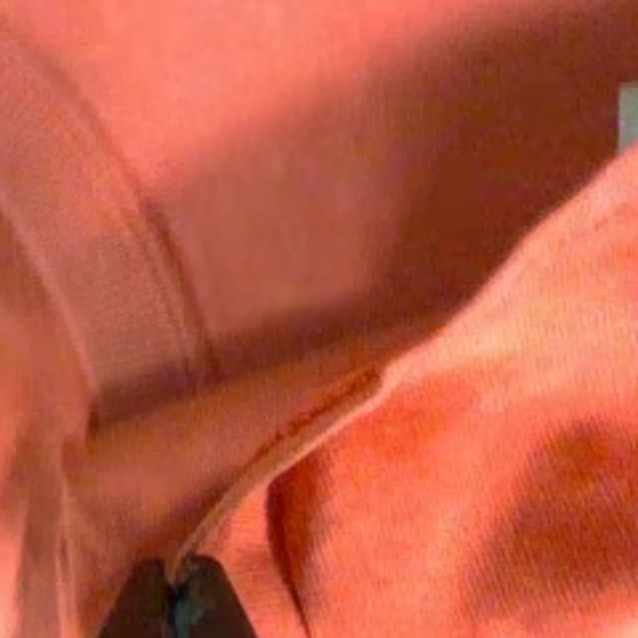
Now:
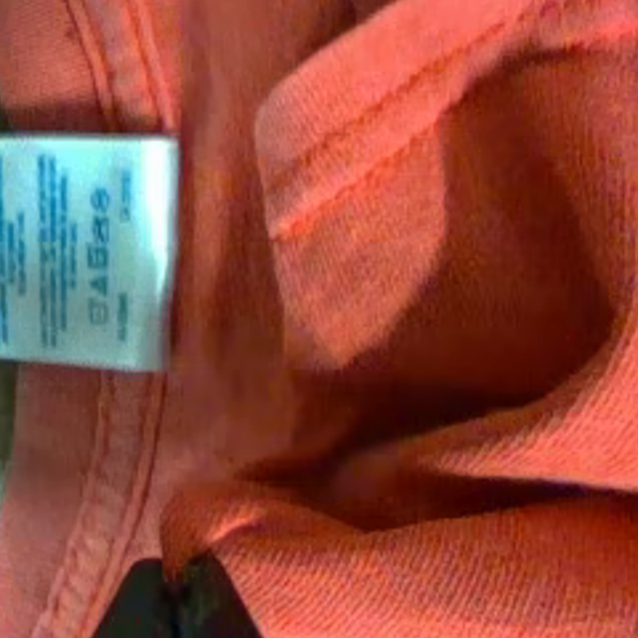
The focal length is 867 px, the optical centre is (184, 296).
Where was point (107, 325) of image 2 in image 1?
out of view
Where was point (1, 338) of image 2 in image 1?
out of view
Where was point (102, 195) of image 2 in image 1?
out of view
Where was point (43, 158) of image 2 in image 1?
out of view
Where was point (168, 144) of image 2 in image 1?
out of view
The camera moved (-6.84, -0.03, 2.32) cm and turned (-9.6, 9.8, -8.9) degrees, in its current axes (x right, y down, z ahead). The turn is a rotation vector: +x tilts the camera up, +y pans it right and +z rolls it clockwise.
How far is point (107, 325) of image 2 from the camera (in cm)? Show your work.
Same point in image 1: out of view, so can't triangulate
Depth: about 12.6 cm
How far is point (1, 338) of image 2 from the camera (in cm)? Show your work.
Same point in image 1: out of view, so can't triangulate
Depth: about 12.8 cm
